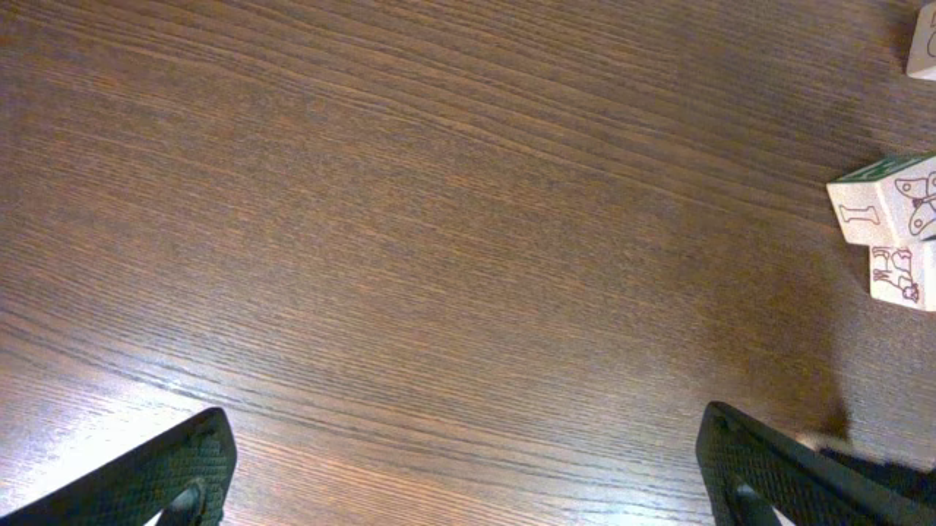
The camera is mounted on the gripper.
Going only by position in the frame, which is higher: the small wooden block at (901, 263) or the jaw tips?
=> In the frame, the small wooden block at (901, 263) appears higher than the jaw tips.
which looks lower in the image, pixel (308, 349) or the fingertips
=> In the image, the fingertips appear lower than pixel (308, 349).
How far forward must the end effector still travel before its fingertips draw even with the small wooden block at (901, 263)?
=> 4.5in ahead.
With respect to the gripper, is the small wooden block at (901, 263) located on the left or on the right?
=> Should be right.
